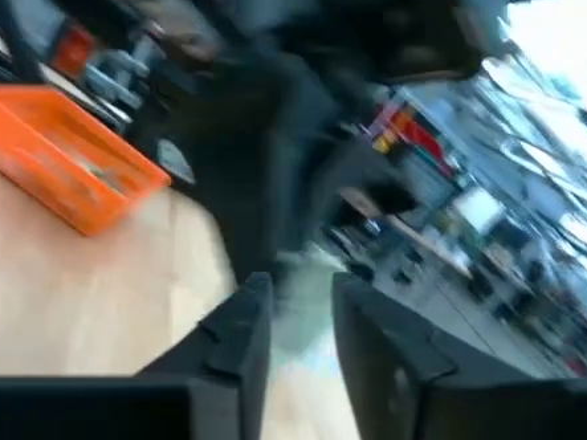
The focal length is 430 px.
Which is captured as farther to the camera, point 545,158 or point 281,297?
point 545,158

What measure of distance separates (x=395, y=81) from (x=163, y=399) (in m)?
0.173

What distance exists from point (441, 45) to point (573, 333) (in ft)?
15.409

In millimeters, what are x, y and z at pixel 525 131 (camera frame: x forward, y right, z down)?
(4110, 2119, -813)

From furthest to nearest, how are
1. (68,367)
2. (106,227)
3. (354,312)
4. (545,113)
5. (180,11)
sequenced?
(545,113), (106,227), (68,367), (180,11), (354,312)

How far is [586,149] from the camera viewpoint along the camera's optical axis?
398.9cm

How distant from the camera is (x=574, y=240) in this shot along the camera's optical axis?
4.090m

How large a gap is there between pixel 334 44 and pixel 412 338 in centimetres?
12.9

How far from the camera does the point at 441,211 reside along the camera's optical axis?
2698 millimetres

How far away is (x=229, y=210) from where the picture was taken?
0.146 m

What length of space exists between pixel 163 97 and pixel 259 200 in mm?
434

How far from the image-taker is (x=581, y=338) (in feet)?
13.103

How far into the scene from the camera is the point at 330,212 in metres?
0.166

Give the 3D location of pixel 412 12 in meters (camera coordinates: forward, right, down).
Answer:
(0.153, 0.041, -0.073)

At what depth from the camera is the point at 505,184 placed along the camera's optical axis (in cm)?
425.2

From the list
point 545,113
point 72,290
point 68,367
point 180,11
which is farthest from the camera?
point 545,113

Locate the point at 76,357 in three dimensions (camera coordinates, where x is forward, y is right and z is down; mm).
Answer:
(260, -137, 87)

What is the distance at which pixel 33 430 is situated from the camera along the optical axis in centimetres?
3.4

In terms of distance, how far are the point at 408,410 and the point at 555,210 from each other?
15.557ft

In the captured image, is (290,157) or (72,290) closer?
(290,157)

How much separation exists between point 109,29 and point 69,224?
257 mm

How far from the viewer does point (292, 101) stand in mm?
139

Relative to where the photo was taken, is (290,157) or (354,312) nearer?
(354,312)
